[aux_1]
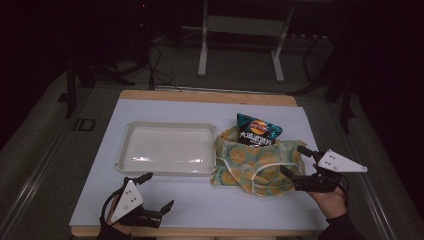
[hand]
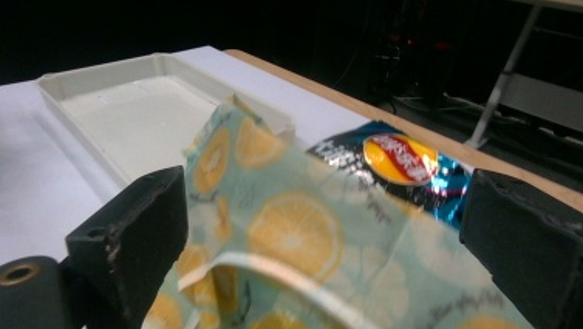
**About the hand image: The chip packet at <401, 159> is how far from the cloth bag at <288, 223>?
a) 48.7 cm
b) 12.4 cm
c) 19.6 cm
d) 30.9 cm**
b

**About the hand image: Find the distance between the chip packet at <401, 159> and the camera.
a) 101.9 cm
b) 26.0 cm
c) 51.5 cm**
b

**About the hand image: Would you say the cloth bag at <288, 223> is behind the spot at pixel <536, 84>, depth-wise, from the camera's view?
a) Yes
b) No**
b

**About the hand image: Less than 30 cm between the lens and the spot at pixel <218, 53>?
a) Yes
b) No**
b

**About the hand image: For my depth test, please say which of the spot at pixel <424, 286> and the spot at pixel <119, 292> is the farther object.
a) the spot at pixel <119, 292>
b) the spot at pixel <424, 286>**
b

